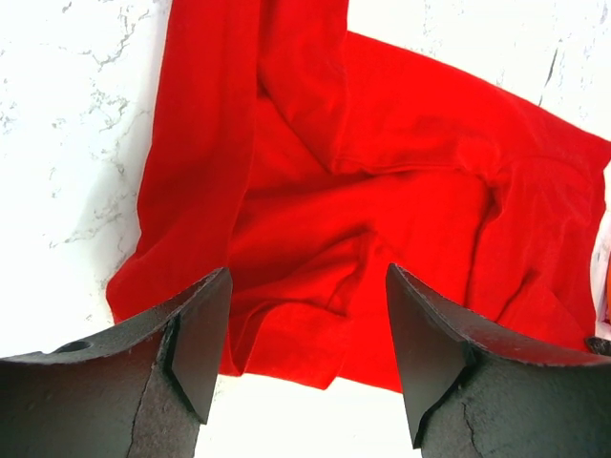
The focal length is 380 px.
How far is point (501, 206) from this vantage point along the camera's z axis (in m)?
0.359

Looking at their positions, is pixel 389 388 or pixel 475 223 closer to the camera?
pixel 389 388

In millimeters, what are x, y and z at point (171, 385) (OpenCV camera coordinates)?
(-32, 36, 86)

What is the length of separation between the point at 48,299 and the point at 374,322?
0.214 metres

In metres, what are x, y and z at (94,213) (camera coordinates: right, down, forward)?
(-0.111, -0.009, 0.190)

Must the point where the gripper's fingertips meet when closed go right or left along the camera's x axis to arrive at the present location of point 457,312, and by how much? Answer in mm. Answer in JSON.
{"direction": "right", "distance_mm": 40}

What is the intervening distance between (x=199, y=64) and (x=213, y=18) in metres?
0.025

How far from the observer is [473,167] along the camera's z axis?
0.335 metres

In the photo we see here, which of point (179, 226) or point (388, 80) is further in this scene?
point (388, 80)

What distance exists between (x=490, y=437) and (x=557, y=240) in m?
0.435

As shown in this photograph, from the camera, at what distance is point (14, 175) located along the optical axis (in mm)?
172

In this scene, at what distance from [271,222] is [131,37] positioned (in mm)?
125

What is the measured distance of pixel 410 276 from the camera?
0.131 metres

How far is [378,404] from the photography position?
31.0 cm

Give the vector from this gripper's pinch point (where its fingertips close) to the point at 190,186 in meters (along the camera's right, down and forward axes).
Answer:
(-0.062, -0.042, 0.049)

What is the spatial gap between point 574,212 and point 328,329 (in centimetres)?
34.6

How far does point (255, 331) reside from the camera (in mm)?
210

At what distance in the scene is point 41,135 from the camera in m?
0.176

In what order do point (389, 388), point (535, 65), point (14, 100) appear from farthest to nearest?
point (535, 65) > point (389, 388) > point (14, 100)

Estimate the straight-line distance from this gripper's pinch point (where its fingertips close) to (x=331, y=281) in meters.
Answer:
0.109

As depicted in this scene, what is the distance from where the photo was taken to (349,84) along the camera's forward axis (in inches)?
10.23

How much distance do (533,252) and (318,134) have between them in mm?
297

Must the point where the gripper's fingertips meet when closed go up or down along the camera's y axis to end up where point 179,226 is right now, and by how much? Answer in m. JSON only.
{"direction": "up", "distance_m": 0.021}

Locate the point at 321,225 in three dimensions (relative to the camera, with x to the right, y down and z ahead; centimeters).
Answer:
(0.7, -0.3, 25.6)

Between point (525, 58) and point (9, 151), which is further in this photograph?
point (525, 58)

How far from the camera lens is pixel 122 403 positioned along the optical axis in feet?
0.211

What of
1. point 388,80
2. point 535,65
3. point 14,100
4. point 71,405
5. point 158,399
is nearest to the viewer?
point 71,405
